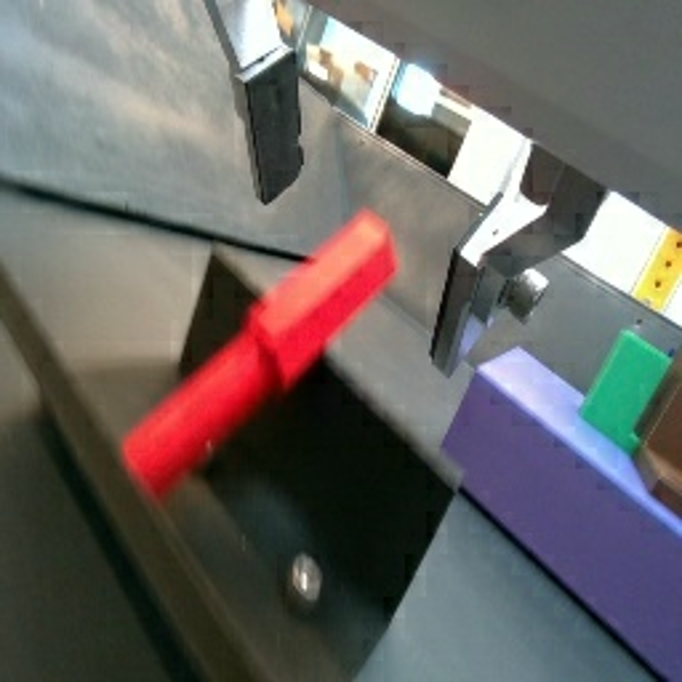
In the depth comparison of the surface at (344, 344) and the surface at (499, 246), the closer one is the surface at (499, 246).
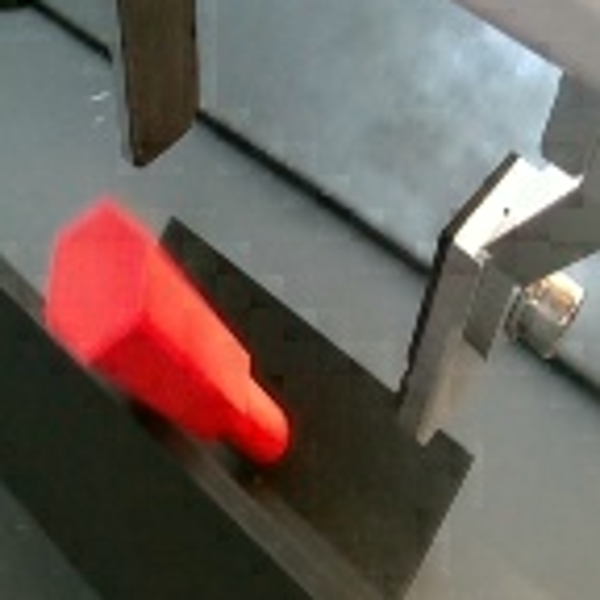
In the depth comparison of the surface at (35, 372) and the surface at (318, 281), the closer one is the surface at (35, 372).
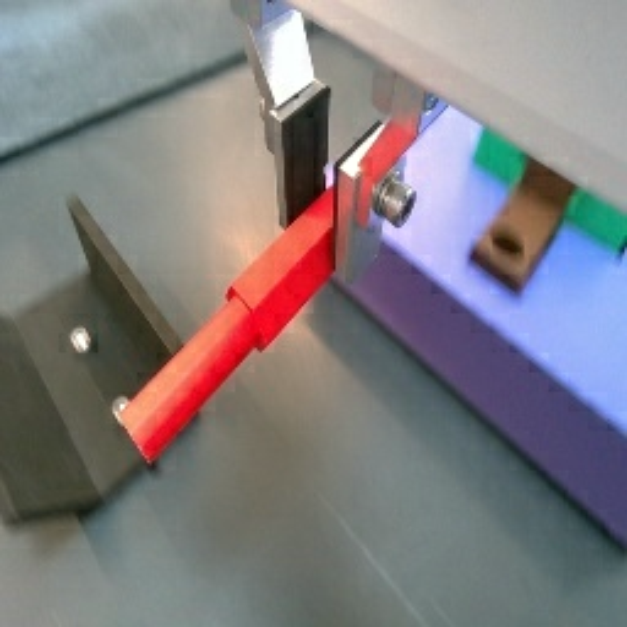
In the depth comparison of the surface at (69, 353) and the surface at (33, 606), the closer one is the surface at (33, 606).
